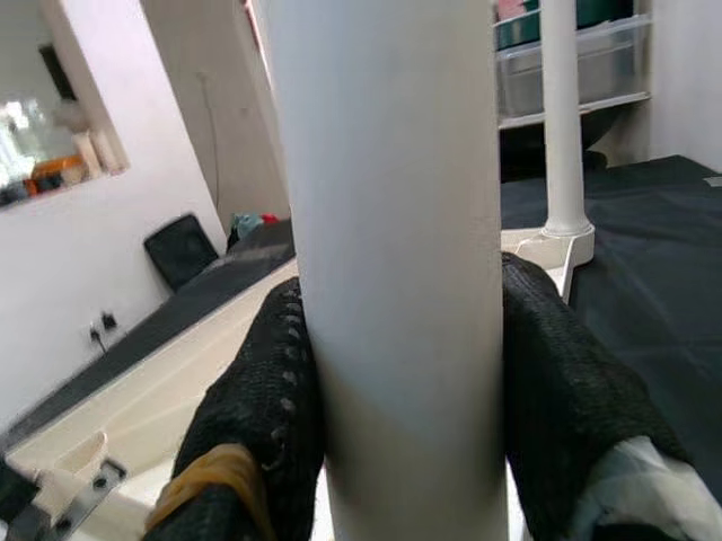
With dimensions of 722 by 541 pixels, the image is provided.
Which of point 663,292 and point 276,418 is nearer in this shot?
point 276,418

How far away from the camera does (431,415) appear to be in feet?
0.213

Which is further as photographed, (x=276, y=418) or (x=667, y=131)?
(x=667, y=131)

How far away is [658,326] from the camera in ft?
1.265

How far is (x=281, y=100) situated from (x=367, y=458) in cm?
5.5

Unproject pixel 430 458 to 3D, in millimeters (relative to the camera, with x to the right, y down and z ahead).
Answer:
(10, 28, 67)

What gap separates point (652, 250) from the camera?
518mm

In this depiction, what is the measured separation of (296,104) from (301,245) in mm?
20

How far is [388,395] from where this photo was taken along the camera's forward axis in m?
0.065

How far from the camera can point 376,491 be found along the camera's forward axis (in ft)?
0.234

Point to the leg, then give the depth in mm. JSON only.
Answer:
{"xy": [389, 225], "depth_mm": 60}

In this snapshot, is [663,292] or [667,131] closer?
[663,292]

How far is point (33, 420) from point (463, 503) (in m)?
0.552

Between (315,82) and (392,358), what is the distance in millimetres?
38

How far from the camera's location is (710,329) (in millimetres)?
366

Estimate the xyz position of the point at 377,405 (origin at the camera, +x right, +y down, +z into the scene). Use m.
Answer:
(0.002, 0.020, 0.066)

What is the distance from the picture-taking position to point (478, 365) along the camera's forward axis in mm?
66

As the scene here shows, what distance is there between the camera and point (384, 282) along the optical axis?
0.062m
